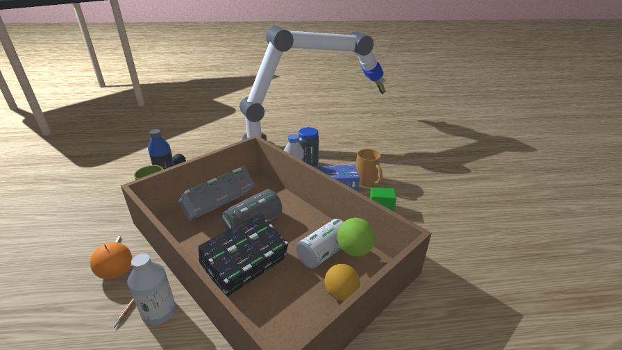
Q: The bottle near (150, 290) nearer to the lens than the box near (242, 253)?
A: Yes.
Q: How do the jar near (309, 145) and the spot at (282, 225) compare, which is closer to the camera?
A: spot at (282, 225)
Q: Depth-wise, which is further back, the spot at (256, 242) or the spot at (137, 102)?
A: spot at (137, 102)
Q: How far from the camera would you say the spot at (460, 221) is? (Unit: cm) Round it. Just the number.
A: 93
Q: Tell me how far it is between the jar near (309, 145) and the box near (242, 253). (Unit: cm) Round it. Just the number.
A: 46
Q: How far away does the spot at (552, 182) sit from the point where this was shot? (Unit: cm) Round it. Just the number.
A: 108
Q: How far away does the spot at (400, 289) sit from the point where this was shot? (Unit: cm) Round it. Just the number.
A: 72
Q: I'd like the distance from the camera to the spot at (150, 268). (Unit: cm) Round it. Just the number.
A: 62
